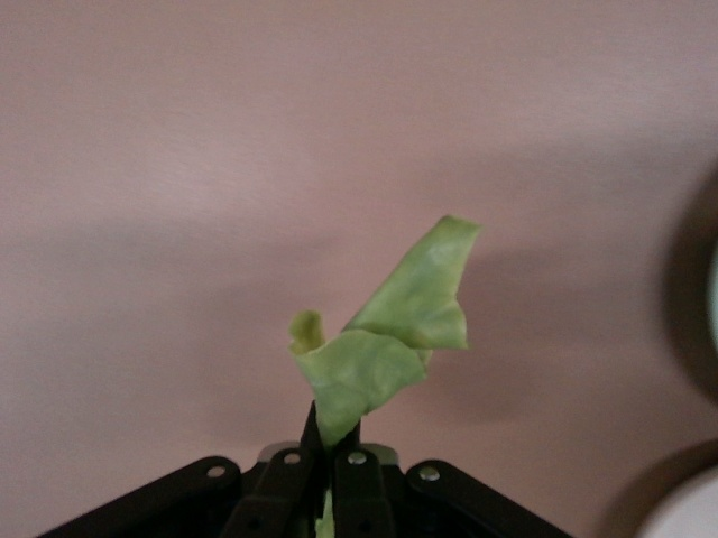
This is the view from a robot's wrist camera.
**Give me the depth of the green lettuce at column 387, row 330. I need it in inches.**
About 5 inches.

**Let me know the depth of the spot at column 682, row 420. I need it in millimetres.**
Roughly 268 millimetres from the viewpoint.

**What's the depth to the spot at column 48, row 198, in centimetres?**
Somewhere near 27 centimetres.

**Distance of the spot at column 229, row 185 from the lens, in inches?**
Its depth is about 10 inches.

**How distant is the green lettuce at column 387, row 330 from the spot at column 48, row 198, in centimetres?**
~26 centimetres

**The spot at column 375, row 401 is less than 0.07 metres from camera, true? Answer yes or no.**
No

